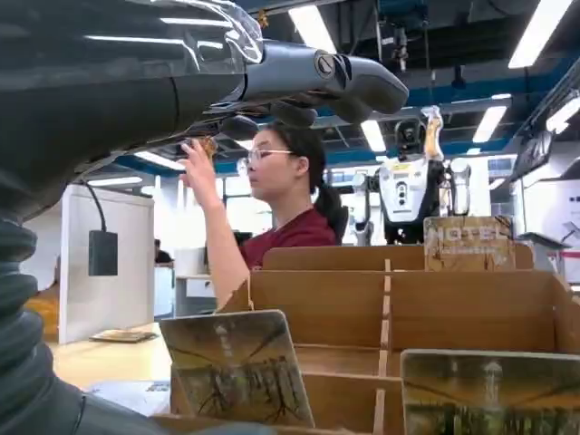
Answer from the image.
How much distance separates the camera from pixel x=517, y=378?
about 0.134 metres
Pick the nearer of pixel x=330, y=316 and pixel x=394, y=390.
pixel x=394, y=390
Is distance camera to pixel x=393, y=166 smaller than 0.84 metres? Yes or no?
no
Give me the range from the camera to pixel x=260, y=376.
about 0.179 metres
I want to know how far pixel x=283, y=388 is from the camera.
about 0.179 metres
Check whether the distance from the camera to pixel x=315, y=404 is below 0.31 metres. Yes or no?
yes
